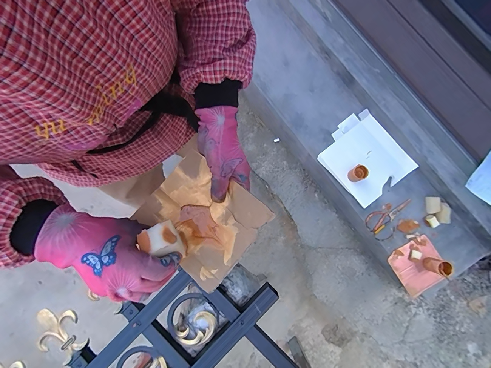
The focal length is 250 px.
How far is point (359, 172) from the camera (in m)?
0.97
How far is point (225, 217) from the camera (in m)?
0.33
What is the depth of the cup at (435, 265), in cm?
93.1
